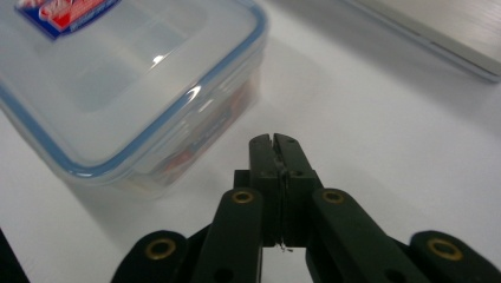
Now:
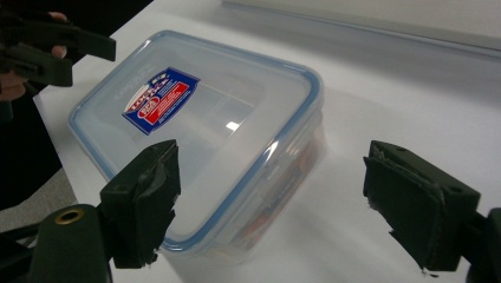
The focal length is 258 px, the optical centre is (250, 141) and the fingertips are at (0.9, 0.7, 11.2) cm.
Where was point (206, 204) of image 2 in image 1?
[125, 130]
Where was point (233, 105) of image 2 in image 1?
[161, 31]
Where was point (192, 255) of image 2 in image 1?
[103, 182]
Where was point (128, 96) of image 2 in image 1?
out of view
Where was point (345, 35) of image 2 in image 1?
out of view
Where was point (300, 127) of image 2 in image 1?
[239, 64]
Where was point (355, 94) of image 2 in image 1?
[295, 47]
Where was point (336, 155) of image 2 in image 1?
[268, 103]
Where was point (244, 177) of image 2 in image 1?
[172, 105]
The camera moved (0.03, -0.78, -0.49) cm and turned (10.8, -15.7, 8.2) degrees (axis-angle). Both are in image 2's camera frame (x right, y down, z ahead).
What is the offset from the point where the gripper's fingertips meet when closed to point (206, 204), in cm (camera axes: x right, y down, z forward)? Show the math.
Same point in image 1: (125, 130)
Lens distortion: small
Corrected for the turn = (125, 130) rotated by (-10.8, 15.7, -8.2) degrees = (206, 190)
Shift in y = 190 - 204 = -14 px
Pixels from centre = 190 - 141 = 49 px
Depth = (focal length × move down - pixels from centre × move ahead) / shift = (258 × (-0.78) - 49 × (-0.49)) / (-14) = (-201.24 - (-24.01)) / (-14) = -177.23 / (-14) = 12.7 cm
Right of the camera = (x - centre x) × depth / focal length = (206 - 250) × 12.7 / 258 = -2.2 cm
Down from the camera = (y - centre y) × depth / focal length = (204 - 141) × 12.7 / 258 = 3.1 cm
Offset = (right, down, depth) - fingertips = (-2.2, 3.1, 12.7) - (0.9, 0.7, 11.2) = (-3.1, 2.4, 1.5) cm
Between the fingers? no
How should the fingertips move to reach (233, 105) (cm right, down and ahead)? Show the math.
Same point in image 1: (161, 31)
Lens distortion: small
Corrected for the turn = (161, 31) rotated by (-10.8, 15.7, -8.2) degrees = (228, 97)
Shift in y = 97 - 105 = -8 px, too small to triangulate
Depth by eye ≈ 15.0 cm
Right of the camera = (x - centre x) × depth / focal length = (233 - 250) × 15.0 / 258 = -1.0 cm
Down from the camera = (y - centre y) × depth / focal length = (105 - 141) × 15.0 / 258 = -2.1 cm
Offset = (right, down, depth) - fingertips = (-1.0, -2.1, 15.0) - (0.9, 0.7, 11.2) = (-1.9, -2.8, 3.8) cm
Between the fingers? no
